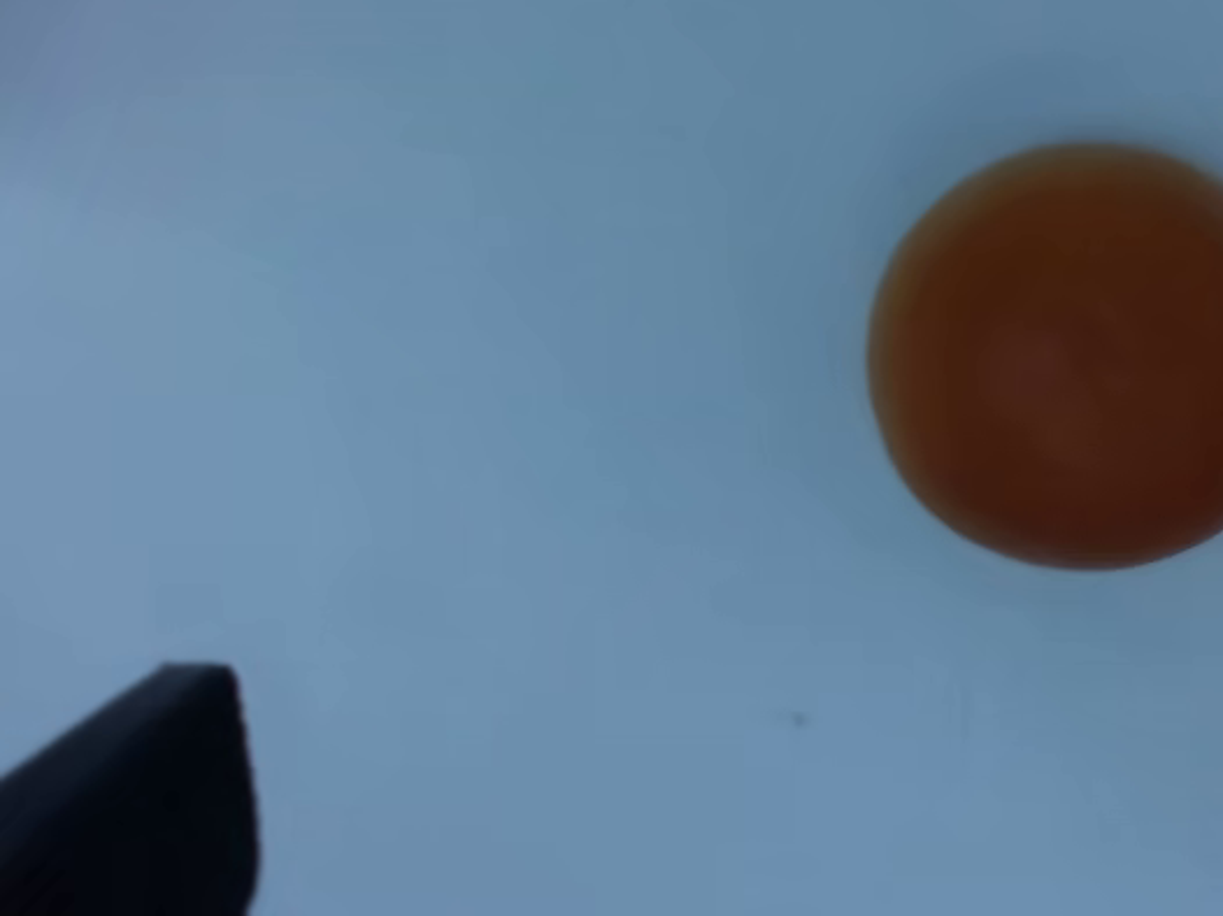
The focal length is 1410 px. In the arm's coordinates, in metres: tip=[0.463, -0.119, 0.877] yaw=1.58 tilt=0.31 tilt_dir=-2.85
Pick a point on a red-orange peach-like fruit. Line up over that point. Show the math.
Red-orange peach-like fruit: pixel (1091, 356)
Where the gripper would land: (804, 449)
Error right in the picture ≈ 0.044 m
Error up in the picture ≈ 0.021 m
Picture right, in the arm's axes = (cos(yaw), sin(yaw)) = (cos(1.58), sin(1.58)) = (-0.009, 1.000)
Picture up, in the arm's axes = (-sin(yaw), cos(yaw)) = (-1.000, -0.009)
Move = error right × picture right + error up × picture up = 0.044 × (-0.009, 1.000) + 0.021 × (-1.000, -0.009) = (-0.021, 0.044) m
Target = tip + move = (0.463, -0.119) + (-0.021, 0.044) = (0.442, -0.075) m
Distance to move = √((-0.021)² + 0.044²) = 0.049 m
Lined up before the move (within 0.02 m)? 0.049 ≥ 0.02, so no
